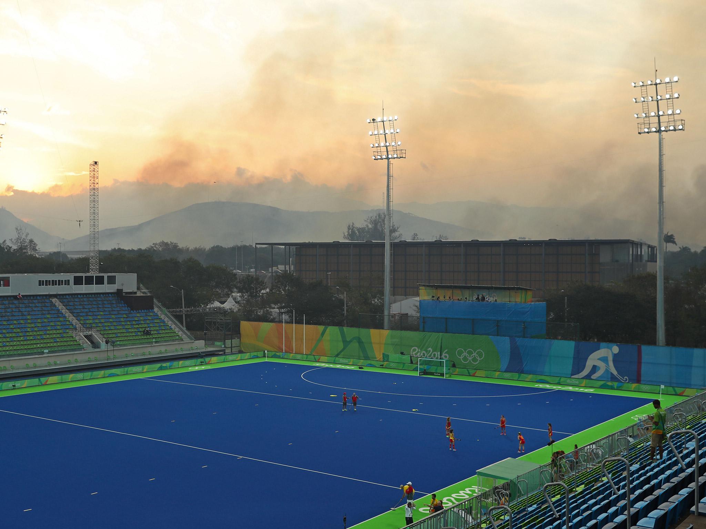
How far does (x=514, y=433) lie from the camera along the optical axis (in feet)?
119

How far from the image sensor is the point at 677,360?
157ft

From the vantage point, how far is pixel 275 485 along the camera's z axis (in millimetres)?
27078

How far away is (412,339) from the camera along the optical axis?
61.1 meters

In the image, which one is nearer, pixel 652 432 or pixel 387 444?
pixel 652 432

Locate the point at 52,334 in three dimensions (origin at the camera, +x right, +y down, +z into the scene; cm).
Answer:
(-2696, 630, 6097)

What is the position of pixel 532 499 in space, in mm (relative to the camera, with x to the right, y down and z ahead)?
(5424, 7137, 20578)

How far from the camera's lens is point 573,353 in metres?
52.4

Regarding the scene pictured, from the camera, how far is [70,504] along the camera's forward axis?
24719mm

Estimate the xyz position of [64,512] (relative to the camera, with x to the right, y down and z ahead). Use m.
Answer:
(-10.13, 8.73, 23.91)

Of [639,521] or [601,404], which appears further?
[601,404]

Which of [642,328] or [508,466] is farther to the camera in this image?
[642,328]

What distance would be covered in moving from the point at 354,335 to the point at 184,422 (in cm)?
2775

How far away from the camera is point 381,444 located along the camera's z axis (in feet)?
111

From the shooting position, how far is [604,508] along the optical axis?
1611 centimetres

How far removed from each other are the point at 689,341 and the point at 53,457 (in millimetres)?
62050

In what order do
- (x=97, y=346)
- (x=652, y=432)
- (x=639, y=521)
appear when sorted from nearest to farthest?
(x=639, y=521) → (x=652, y=432) → (x=97, y=346)

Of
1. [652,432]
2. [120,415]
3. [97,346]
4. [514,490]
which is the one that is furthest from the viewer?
[97,346]

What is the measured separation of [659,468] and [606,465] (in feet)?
6.63

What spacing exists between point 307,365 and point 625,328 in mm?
35213

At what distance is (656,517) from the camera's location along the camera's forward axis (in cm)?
1324

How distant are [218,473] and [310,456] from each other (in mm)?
4591

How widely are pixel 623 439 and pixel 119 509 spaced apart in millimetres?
18436
